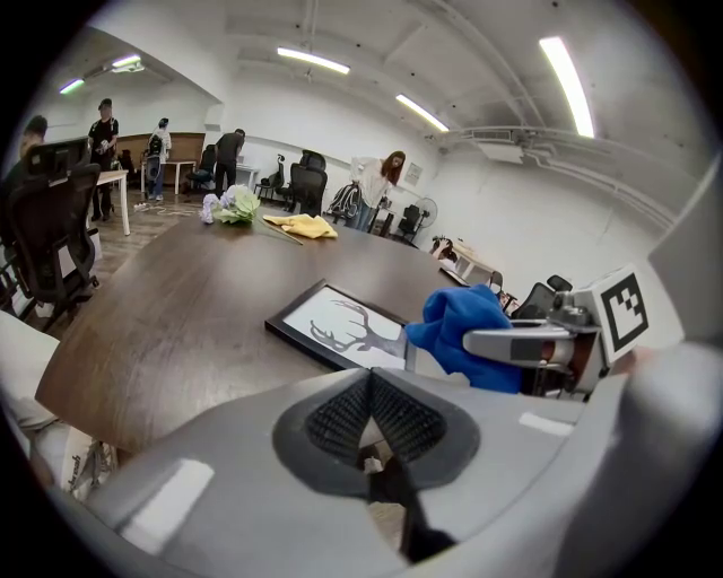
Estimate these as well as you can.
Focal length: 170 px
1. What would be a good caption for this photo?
A gripper holds a blue cloth beside a framed deer picture on a wooden table.
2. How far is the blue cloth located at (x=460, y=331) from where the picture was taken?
0.5 feet
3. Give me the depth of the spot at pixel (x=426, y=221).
14.3 feet
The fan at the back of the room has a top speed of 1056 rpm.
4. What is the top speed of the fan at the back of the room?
1056 rpm
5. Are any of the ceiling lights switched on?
Yes, they are.
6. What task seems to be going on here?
Wiping a picture frame with a cloth
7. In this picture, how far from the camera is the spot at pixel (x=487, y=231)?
9.6 feet
